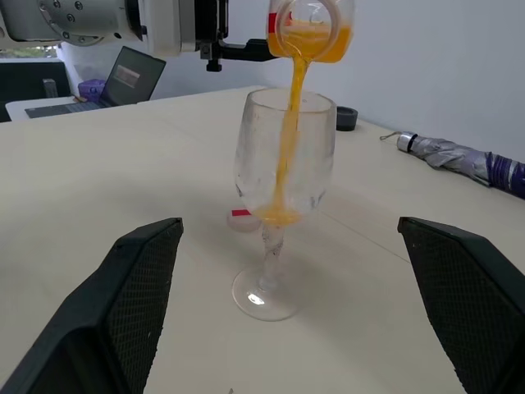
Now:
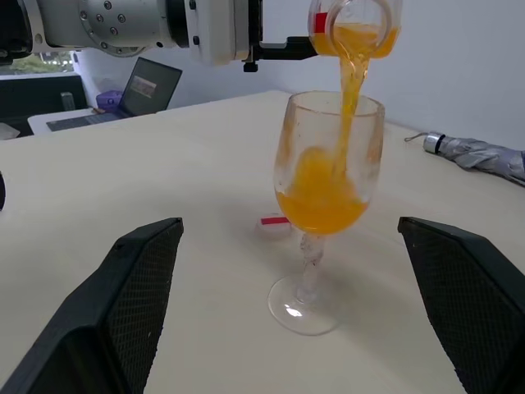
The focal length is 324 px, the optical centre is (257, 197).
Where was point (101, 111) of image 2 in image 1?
[83, 99]
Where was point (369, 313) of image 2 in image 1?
[326, 301]
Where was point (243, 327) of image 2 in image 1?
[204, 313]
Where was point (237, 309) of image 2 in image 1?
[200, 296]
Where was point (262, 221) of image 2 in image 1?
[233, 212]
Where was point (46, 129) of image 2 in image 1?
[24, 116]
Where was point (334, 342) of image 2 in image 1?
[290, 328]
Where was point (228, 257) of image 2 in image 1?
[196, 246]
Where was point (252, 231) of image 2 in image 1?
[220, 223]
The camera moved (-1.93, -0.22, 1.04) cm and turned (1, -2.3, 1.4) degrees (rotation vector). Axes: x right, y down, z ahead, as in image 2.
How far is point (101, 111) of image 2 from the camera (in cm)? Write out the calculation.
Same point in image 1: (83, 99)
Lens distortion: small
Corrected for the turn = (83, 99) rotated by (-1, 2.3, -1.4) degrees = (98, 111)
Parallax in x = 98 - 101 = -3 px, too small to triangulate
Depth by eye ≈ 113.4 cm
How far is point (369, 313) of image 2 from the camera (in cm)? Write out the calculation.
Same point in image 1: (326, 301)
Lens distortion: small
Corrected for the turn = (326, 301) rotated by (-1, 2.3, -1.4) degrees = (343, 306)
Parallax in x = 343 - 369 = -26 px
Pixels from centre = 343 - 257 = 86 px
Depth = (focal length × move right - pixels from centre × move ahead) / parallax = (324 × (-1.93) - 86 × 1.04) / (-26) = (-625.32 - 89.44) / (-26) = -714.76 / (-26) = 27.5 cm
